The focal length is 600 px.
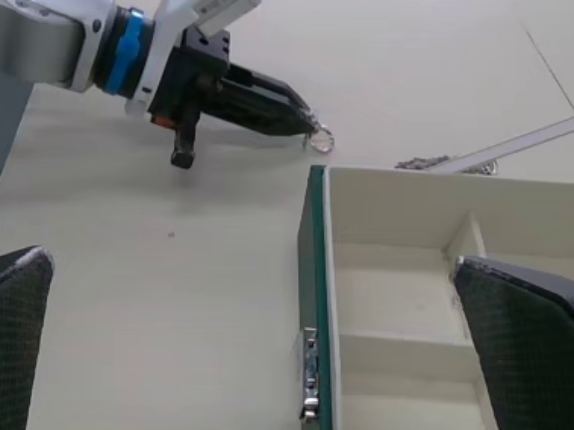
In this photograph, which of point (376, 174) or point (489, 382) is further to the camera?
point (376, 174)

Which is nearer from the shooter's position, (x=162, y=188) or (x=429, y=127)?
(x=162, y=188)

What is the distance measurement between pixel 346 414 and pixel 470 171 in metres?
0.192

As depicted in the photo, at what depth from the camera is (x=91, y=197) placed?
346 millimetres

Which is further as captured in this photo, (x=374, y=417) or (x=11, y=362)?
(x=374, y=417)

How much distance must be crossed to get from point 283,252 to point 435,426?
11.8 centimetres

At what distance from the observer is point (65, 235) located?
32.5 centimetres

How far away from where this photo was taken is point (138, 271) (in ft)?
1.034

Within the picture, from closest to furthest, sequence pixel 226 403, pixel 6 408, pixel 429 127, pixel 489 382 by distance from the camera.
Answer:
pixel 6 408
pixel 489 382
pixel 226 403
pixel 429 127

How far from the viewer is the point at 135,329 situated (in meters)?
0.292

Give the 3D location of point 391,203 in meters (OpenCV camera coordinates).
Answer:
(0.053, -0.006, 0.319)

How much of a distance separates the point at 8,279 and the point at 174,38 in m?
0.259

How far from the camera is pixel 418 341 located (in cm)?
26.9

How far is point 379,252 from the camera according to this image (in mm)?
335

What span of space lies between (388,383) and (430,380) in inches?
0.80

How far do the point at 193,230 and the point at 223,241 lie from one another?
1.9 centimetres

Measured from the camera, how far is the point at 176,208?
0.349m

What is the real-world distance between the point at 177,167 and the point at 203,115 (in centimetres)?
6.8

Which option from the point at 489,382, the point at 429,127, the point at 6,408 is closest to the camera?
the point at 6,408

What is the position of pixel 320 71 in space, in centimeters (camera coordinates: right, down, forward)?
(2.4, -10.7, 45.0)

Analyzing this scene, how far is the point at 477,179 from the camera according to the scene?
1.021 ft

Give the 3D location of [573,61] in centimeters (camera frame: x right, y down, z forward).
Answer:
(22.3, -12.1, 49.5)

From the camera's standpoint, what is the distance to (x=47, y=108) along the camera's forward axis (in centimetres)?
39.5
